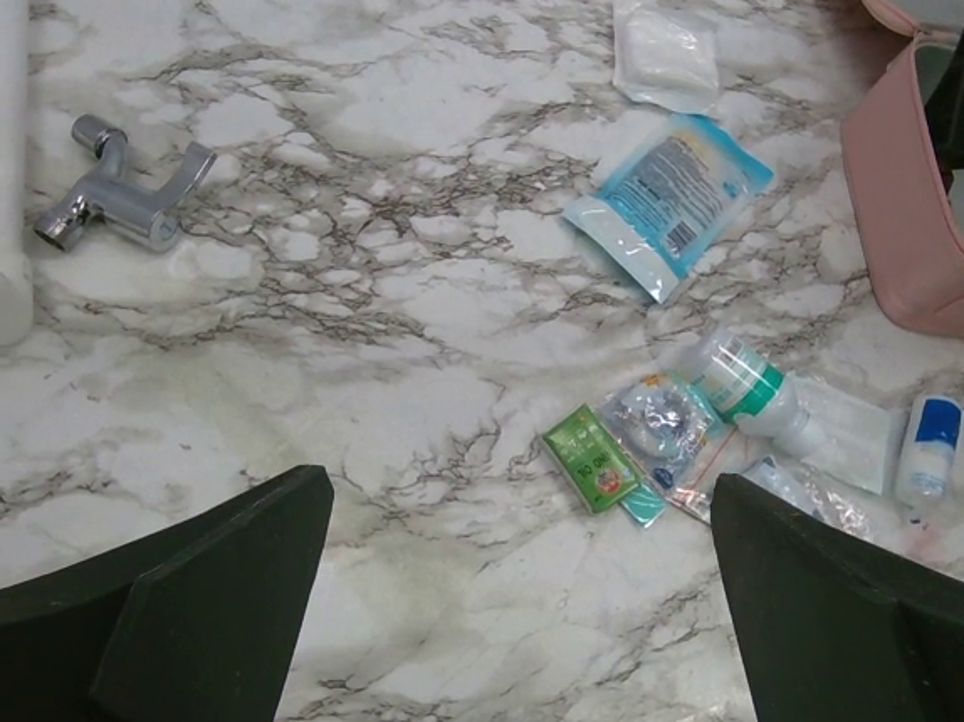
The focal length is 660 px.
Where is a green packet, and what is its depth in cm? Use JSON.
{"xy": [592, 457], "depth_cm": 39.4}
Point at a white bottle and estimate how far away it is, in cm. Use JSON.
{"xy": [751, 395], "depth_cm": 41.6}
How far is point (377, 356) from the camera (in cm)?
40.1
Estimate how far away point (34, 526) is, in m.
0.326
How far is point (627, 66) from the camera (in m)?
0.523
